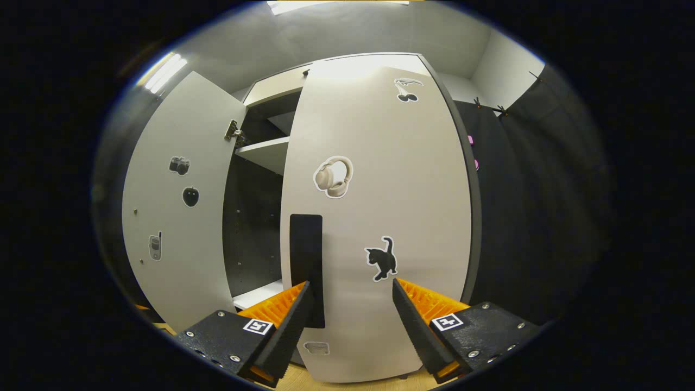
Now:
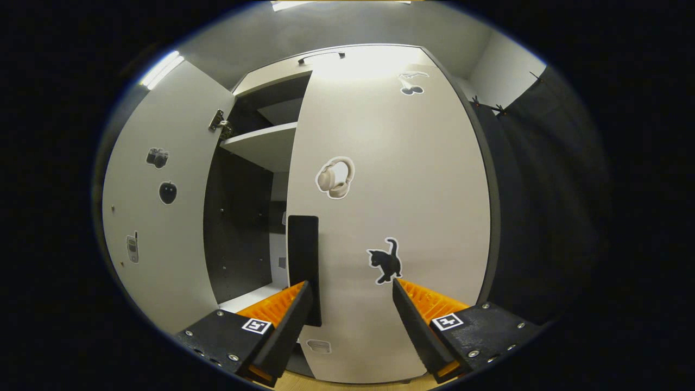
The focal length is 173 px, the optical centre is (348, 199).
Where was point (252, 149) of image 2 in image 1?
[266, 156]
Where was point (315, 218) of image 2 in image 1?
[318, 217]
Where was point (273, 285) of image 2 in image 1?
[282, 281]
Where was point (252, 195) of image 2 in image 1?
[266, 198]
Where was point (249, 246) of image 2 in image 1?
[262, 245]
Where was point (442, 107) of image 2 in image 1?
[434, 117]
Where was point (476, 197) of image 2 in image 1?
[462, 199]
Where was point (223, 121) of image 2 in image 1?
[237, 131]
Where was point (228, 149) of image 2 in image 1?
[243, 156]
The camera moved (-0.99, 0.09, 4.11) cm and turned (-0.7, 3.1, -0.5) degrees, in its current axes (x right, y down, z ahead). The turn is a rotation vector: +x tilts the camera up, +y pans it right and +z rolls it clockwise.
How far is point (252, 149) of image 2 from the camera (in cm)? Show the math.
Same point in image 1: (266, 156)
Lens distortion: too large to triangulate
Depth ≈ 34.7 cm
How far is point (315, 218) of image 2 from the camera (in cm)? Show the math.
Same point in image 1: (318, 217)
Lens distortion: small
Corrected for the turn = (318, 217) rotated by (0.7, -3.1, 0.5) degrees = (308, 215)
Parallax in x = 308 - 315 = -7 px, too small to triangulate
Depth ≈ 16.9 cm
